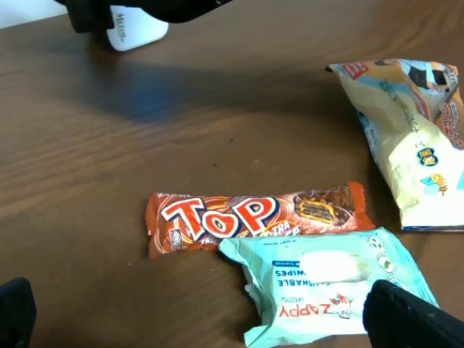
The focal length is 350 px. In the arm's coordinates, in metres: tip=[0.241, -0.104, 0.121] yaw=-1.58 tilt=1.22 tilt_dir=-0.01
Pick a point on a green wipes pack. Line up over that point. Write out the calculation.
Green wipes pack: at (313, 273)
Where the gripper would land: below the image
Error right in the image ≈ 0.072 m
Error up in the image ≈ 0.062 m
Image right, in the arm's axes = (cos(yaw), sin(yaw)) = (cos(-1.58), sin(-1.58)) = (-0.009, -1.000)
Image up, in the arm's axes = (-sin(yaw), cos(yaw)) = (1.000, -0.009)
Move = error right * image right + error up * image up = 0.072 * (-0.009, -1.000) + 0.062 * (1.000, -0.009) = (0.061, -0.073) m
New position = tip + move = (0.241, -0.104) + (0.061, -0.073) = (0.302, -0.177) m
Length of the move = sqrt(0.061^2 + (-0.073)^2) = 0.095 m
Already lined up (within 0.02 m)? 0.095 >= 0.02, so no
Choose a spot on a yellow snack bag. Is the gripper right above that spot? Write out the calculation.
Yellow snack bag: at (460, 192)
Where the gripper would land: below the image
Error right in the image ≈ 0.188 m
Error up in the image ≈ 0.120 m
Image right, in the arm's axes = (cos(yaw), sin(yaw)) = (cos(-1.58), sin(-1.58)) = (-0.009, -1.000)
Image up, in the arm's axes = (-sin(yaw), cos(yaw)) = (1.000, -0.009)
Move = error right * image right + error up * image up = 0.188 * (-0.009, -1.000) + 0.120 * (1.000, -0.009) = (0.118, -0.189) m
New position = tip + move = (0.241, -0.104) + (0.118, -0.189) = (0.359, -0.293) m
Length of the move = sqrt(0.118^2 + (-0.189)^2) = 0.223 m
Lined up (within 0.02 m)? 0.223 >= 0.02, so no
